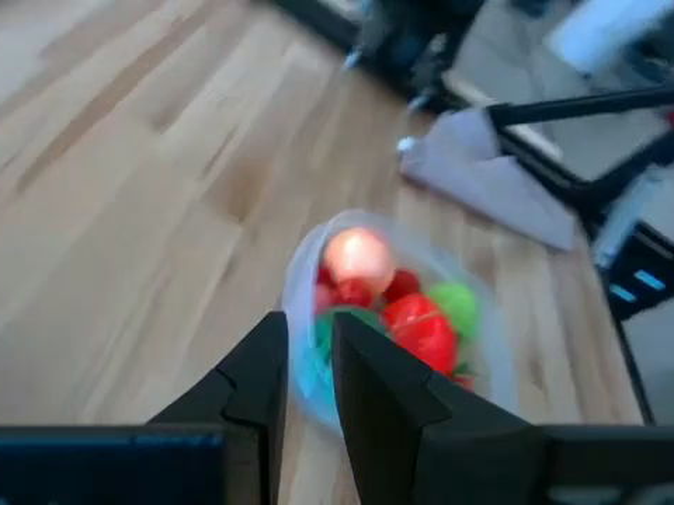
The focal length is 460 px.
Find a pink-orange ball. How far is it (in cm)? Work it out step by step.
Position in the image: (358, 258)
Edges: (326, 247), (395, 269)
Span in pixels = sqrt((395 - 326)**2 + (269 - 247)**2) = 72 px
Physical span ~ 5.1 cm
Distance = focal length * physical span / span in pixels = 460 * 5.1 / 72 = 32.6 cm
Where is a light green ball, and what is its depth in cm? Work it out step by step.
Position in the image: (451, 295)
Edges: (442, 283), (476, 326)
Span in pixels = sqrt((476 - 442)**2 + (326 - 283)**2) = 55 px
Physical span ~ 4.0 cm
Distance = focal length * physical span / span in pixels = 460 * 4.0 / 55 = 33.5 cm
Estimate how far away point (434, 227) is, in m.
0.472
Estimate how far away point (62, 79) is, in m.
0.346
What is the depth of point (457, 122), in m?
0.605
